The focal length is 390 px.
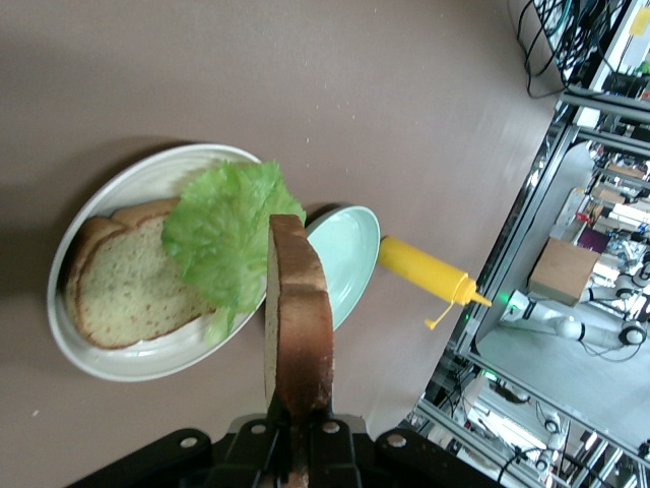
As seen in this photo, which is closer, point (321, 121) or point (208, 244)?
point (208, 244)

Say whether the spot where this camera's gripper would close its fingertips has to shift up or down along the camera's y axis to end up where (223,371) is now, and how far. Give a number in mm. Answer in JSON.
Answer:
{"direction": "down", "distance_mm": 77}

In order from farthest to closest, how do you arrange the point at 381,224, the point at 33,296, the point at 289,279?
the point at 381,224 → the point at 33,296 → the point at 289,279

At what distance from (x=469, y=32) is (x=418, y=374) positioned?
1.086 m

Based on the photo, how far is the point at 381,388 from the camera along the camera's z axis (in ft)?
3.356

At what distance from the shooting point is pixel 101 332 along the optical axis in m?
0.267

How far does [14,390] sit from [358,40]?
0.401 m

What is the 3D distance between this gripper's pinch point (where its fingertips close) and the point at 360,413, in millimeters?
875

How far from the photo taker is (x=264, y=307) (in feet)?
1.472

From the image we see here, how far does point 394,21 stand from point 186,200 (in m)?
0.298

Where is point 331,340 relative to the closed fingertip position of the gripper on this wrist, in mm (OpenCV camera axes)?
(11, -33, -39)

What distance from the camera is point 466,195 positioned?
2.892ft

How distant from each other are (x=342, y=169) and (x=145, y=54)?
252 mm

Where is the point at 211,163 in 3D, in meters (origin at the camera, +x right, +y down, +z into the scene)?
(-0.086, -0.063, 0.290)

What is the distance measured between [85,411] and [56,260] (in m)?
0.159

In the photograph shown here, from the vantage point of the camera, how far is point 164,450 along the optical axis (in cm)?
10.5

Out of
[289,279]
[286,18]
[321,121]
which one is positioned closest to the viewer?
[289,279]

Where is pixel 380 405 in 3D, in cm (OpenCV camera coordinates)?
(14.3, 43.5, 109.0)

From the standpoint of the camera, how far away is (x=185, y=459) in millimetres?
103

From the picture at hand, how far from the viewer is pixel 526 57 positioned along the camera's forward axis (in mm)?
778

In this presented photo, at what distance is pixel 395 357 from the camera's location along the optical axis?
99.8 centimetres

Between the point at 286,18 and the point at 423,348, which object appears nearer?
the point at 286,18

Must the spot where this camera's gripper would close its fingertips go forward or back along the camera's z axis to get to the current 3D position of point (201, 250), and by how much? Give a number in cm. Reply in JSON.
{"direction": "forward", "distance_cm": 12.8}

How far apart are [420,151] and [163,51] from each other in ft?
1.406

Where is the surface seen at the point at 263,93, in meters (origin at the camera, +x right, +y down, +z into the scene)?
(-0.053, -0.127, 0.320)

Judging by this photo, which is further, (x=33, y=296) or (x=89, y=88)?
(x=33, y=296)

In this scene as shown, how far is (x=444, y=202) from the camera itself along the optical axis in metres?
0.781
